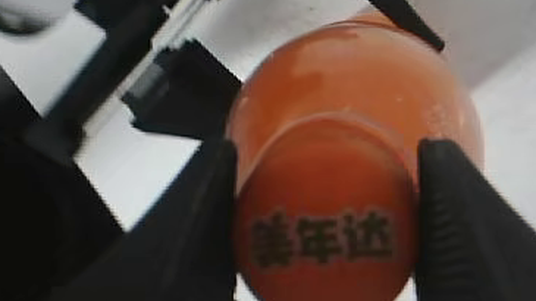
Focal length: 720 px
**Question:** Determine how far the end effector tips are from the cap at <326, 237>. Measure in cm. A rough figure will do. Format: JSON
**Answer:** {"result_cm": 1}

